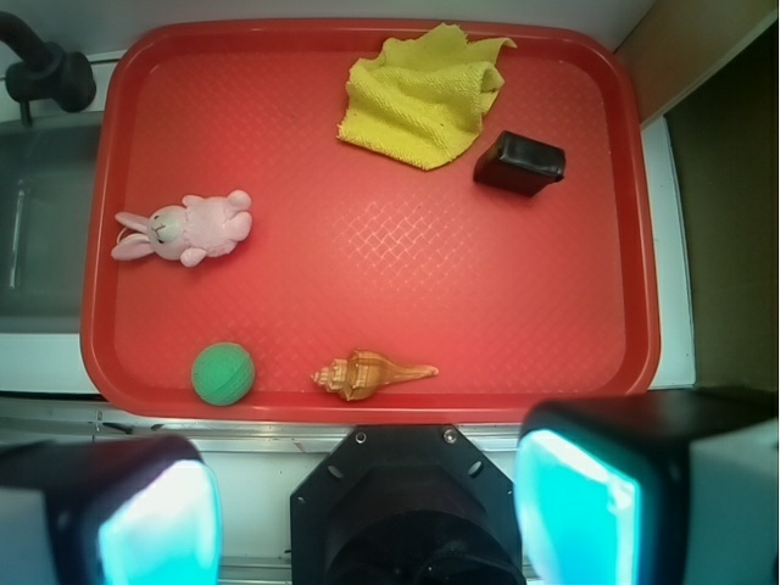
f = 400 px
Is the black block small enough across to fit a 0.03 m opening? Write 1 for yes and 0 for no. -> 0
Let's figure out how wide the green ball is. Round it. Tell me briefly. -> The green ball is approximately 0.04 m in width.
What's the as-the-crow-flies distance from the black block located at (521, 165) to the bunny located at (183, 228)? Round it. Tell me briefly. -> Straight-line distance, the black block to the bunny: 0.23 m.
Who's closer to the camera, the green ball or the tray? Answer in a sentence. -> Looking at the green ball and the tray, what sits nearer the lens is the green ball.
